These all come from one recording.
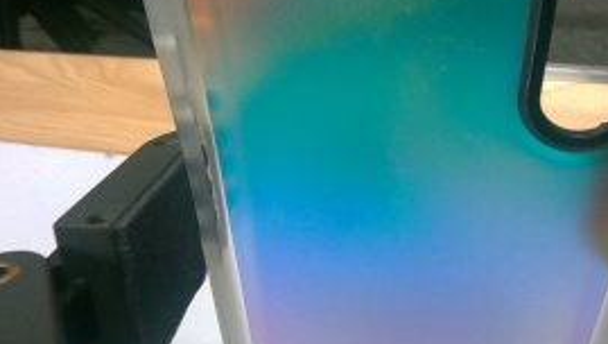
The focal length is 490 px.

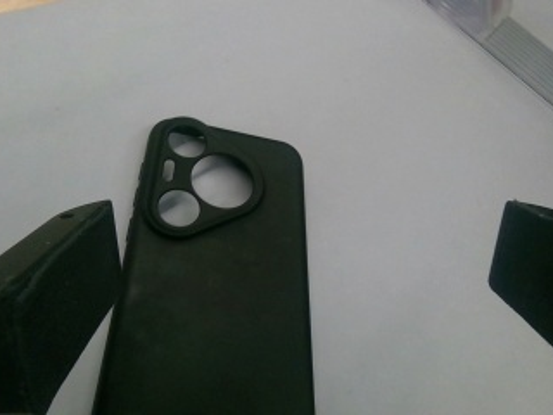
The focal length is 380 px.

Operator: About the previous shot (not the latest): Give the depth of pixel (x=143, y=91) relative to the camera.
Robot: 38.0 cm
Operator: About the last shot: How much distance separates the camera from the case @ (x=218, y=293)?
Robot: 15.0 cm
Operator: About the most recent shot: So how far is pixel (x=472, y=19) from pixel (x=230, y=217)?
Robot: 33.3 cm
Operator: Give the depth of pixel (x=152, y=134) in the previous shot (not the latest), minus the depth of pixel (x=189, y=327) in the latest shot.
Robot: 21.1 cm
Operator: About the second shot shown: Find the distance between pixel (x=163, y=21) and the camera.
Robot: 22.9 cm
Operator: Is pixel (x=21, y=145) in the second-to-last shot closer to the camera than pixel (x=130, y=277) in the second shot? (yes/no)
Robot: No
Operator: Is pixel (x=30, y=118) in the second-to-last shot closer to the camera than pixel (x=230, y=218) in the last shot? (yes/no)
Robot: No
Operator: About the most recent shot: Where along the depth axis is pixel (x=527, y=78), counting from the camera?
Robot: 34.2 cm
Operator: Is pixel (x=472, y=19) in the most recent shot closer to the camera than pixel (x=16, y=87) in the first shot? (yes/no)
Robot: Yes
